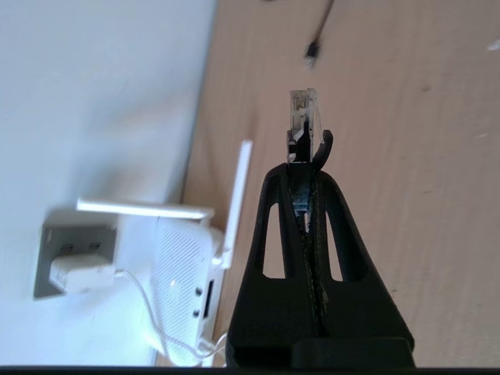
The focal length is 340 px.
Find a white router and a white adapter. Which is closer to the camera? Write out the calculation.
White router: at (191, 261), depth ≈ 46.8 cm
White adapter: at (80, 272), depth ≈ 39.6 cm
Comparison: 39.6 < 46.8
Closer to the camera: white adapter
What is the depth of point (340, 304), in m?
0.079
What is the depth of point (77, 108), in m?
0.393
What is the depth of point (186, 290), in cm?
47.3
